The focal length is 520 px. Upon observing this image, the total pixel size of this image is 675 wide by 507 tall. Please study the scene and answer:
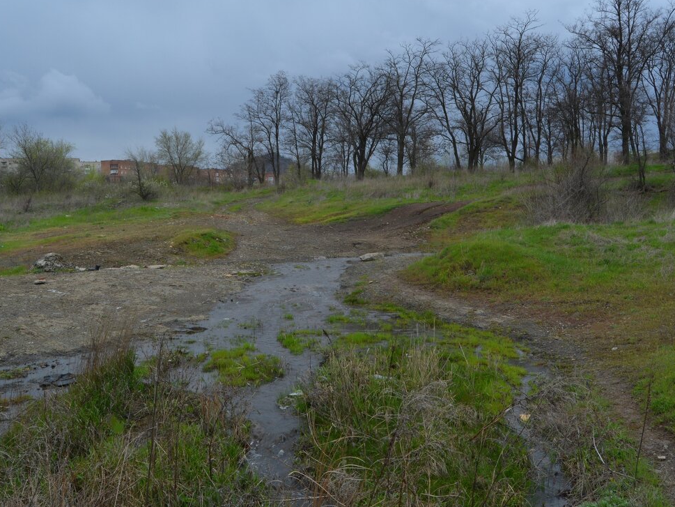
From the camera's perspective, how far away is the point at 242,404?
5676mm

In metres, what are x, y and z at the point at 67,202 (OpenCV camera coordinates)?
(-18.05, -3.40, 34.66)

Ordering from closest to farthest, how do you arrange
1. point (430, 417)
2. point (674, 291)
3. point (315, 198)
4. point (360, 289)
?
point (430, 417) → point (674, 291) → point (360, 289) → point (315, 198)

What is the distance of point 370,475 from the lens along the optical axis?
4333 mm

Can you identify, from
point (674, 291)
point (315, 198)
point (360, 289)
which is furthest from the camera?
point (315, 198)

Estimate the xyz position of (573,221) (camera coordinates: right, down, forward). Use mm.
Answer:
(7344, -998, 15892)

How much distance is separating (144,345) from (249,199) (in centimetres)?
3476

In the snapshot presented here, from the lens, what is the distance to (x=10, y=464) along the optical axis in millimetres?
4221

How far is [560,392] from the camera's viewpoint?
548 centimetres

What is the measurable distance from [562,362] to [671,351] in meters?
1.37

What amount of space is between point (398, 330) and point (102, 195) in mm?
33844

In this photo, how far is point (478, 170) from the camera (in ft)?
115

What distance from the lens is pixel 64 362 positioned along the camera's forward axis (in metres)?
7.41

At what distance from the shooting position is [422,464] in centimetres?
442

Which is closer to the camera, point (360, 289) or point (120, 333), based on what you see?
point (120, 333)

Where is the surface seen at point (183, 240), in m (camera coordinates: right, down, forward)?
(-5.28, -0.46, 17.77)

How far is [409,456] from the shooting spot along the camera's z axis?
4.30 m

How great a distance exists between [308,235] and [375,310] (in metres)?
12.4

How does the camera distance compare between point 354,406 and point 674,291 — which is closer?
point 354,406

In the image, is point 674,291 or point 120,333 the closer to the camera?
point 120,333

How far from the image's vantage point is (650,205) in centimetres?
2206

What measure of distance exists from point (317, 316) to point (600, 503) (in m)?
6.78

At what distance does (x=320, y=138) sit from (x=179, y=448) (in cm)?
4775
